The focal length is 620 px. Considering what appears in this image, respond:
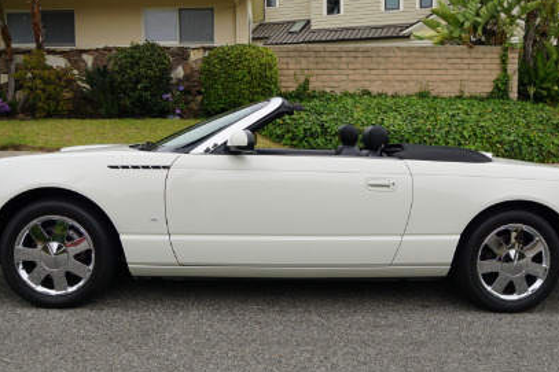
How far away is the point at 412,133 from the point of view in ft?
40.6

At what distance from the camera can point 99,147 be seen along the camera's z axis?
4.98 meters

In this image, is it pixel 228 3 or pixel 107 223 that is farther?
pixel 228 3

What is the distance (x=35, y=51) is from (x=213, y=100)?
14.7ft

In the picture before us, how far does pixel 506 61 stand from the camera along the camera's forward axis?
15.3 metres

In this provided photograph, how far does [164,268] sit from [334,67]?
11.8m

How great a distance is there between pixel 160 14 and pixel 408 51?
22.9ft

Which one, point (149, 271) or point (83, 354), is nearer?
point (83, 354)

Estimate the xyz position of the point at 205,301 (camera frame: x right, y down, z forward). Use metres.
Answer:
(-0.54, 0.84, 4.56)

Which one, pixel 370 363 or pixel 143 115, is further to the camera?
pixel 143 115

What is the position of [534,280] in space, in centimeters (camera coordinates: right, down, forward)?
(183, 68, 437)

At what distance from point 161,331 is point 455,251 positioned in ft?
6.77

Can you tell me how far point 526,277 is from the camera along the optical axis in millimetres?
4396

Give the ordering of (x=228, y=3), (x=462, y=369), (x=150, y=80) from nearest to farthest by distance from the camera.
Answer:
(x=462, y=369) < (x=150, y=80) < (x=228, y=3)

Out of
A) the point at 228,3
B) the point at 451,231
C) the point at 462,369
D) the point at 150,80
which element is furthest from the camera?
the point at 228,3

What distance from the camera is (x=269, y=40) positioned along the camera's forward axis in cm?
3131

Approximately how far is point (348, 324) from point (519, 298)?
126 centimetres

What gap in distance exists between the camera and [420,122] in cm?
1281

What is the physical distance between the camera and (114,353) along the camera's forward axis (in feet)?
11.8

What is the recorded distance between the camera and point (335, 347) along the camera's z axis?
372cm

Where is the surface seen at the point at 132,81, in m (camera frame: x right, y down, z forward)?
(-3.40, -2.42, 14.31)

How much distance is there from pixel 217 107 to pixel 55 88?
3.80m

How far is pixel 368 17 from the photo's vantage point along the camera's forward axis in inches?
1161
